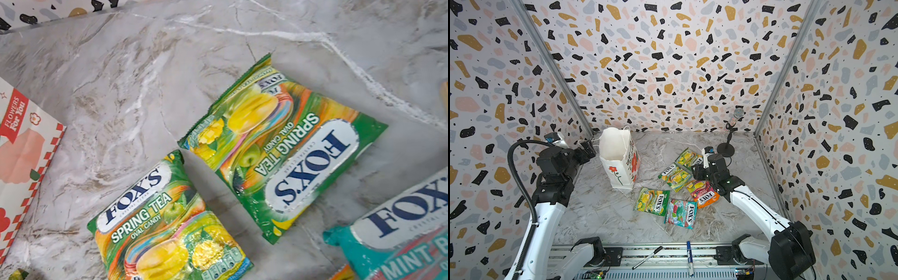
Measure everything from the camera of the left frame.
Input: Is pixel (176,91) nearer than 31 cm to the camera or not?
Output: No
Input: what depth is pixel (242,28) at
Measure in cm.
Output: 41.4 cm
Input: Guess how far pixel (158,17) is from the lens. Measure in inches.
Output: 19.0 in
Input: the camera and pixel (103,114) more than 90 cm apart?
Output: No
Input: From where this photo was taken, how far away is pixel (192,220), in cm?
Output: 26.7 cm
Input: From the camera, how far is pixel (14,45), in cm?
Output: 59.0 cm
